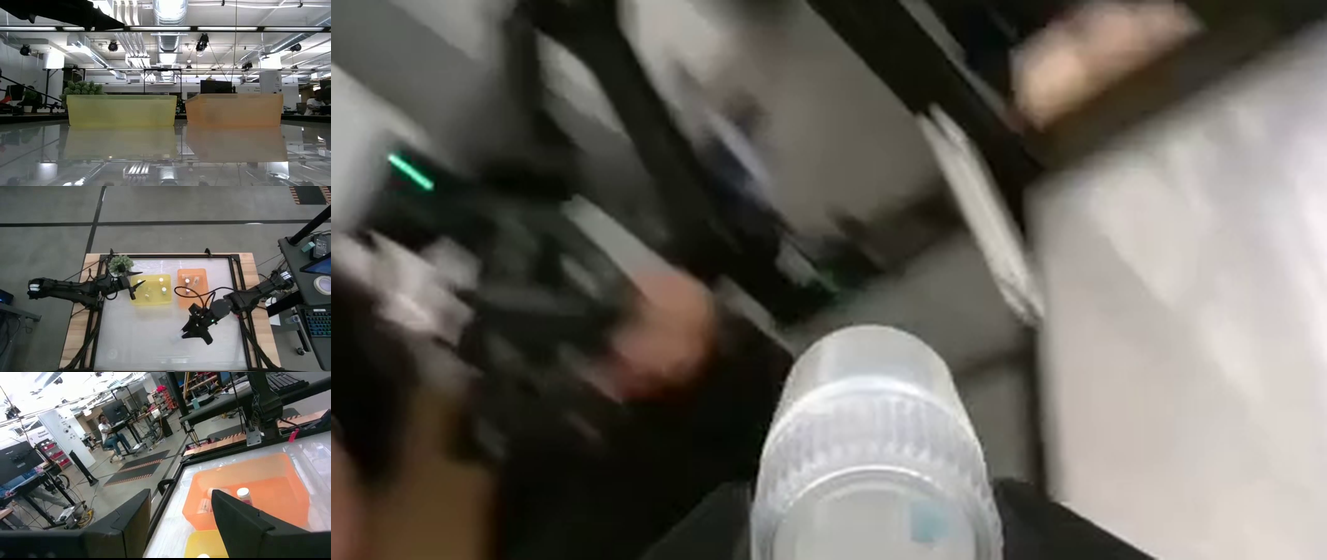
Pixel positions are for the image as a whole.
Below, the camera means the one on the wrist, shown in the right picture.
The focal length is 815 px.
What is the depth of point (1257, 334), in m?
0.471
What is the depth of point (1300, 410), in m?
0.429
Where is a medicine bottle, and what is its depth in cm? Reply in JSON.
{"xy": [874, 498], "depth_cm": 9.8}
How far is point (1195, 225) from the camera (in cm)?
54.8
